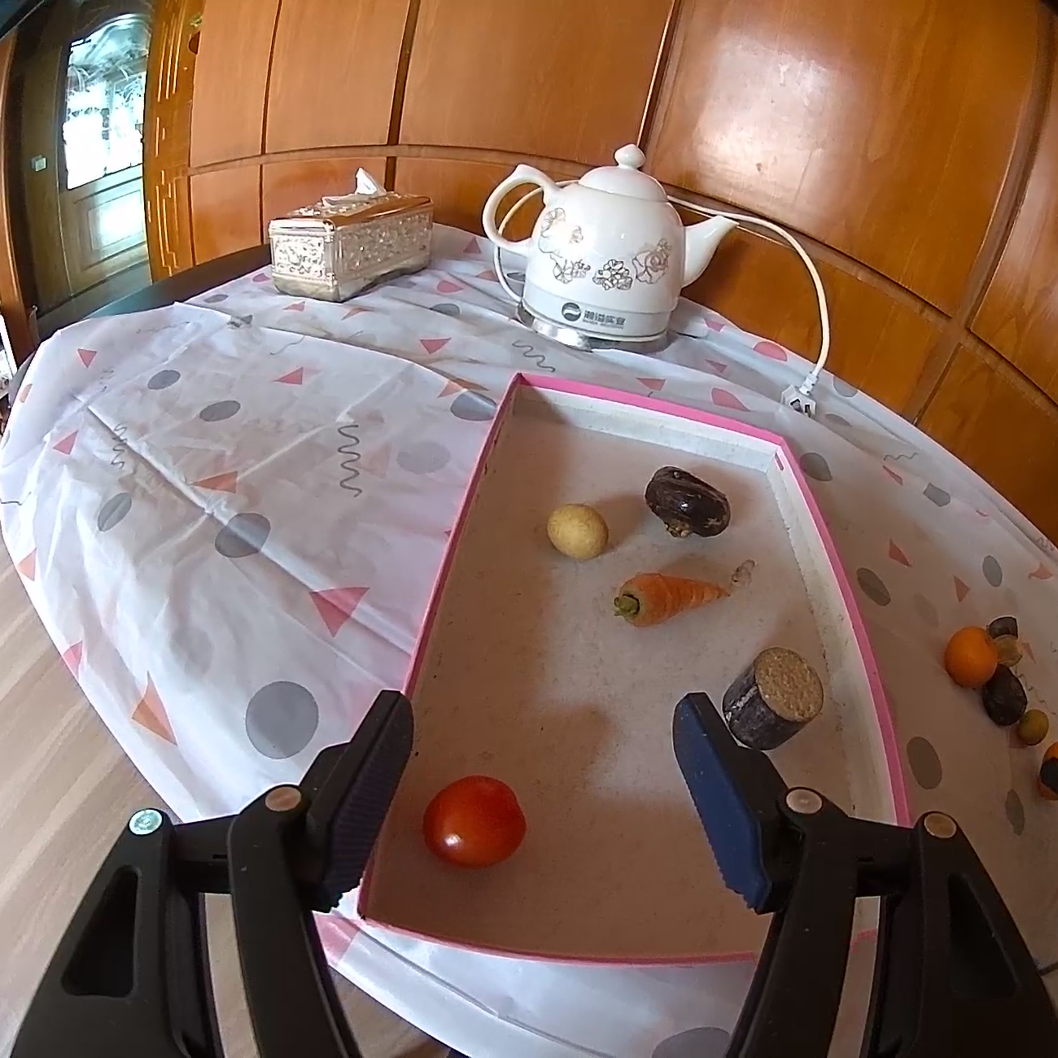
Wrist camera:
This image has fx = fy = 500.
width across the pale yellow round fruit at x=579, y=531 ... 2.8 cm
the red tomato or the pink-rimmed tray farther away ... the pink-rimmed tray
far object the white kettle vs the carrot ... the white kettle
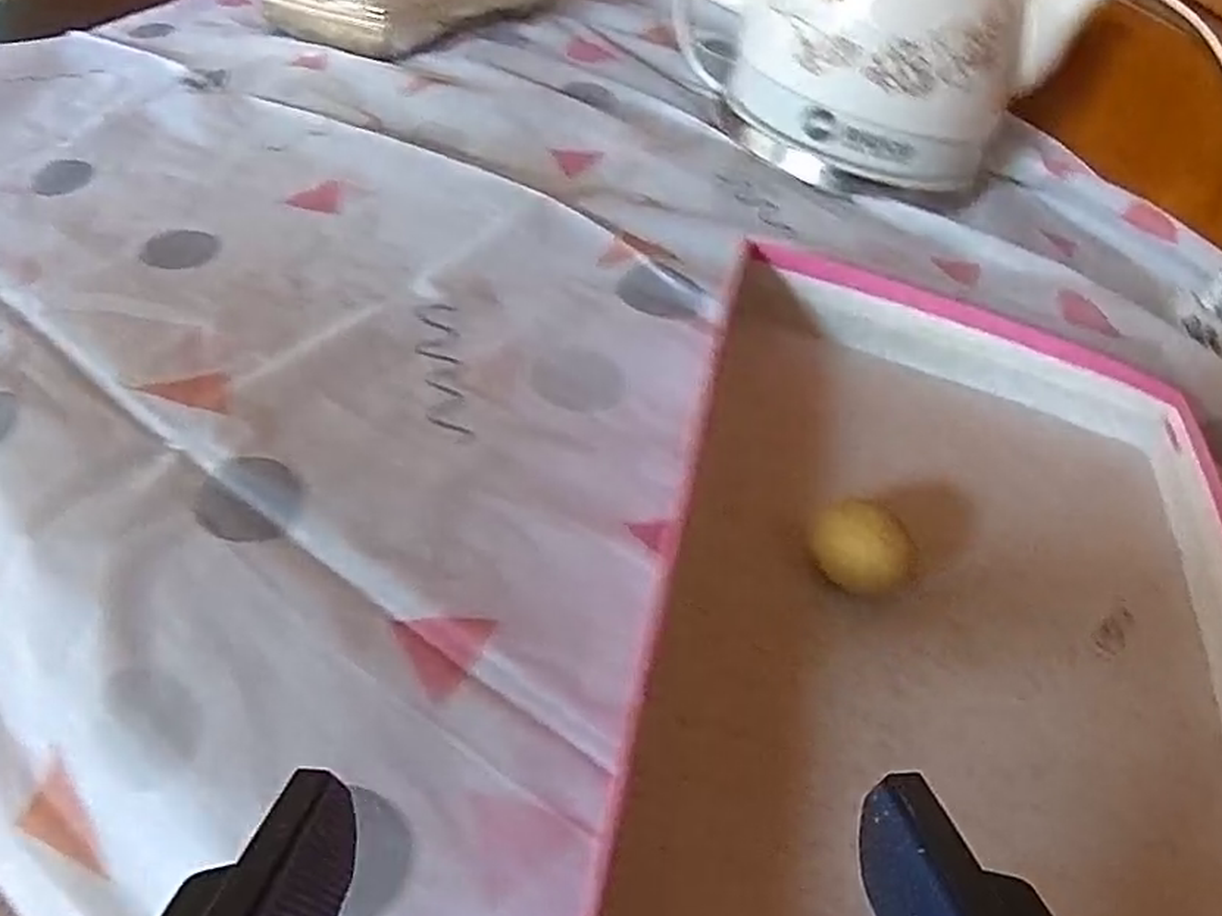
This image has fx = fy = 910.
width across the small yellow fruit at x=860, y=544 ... 2.5 cm
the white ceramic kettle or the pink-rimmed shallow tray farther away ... the white ceramic kettle
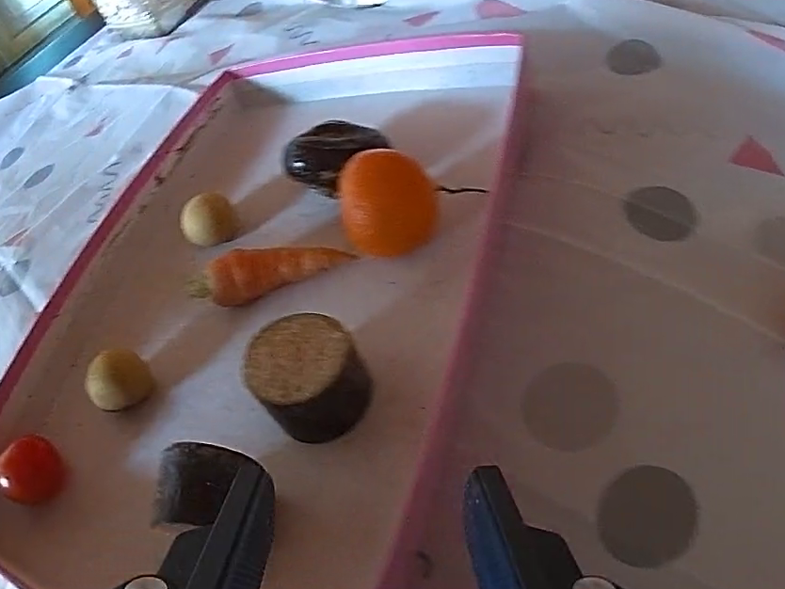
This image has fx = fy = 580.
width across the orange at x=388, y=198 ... 3.5 cm
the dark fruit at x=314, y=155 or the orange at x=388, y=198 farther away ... the dark fruit
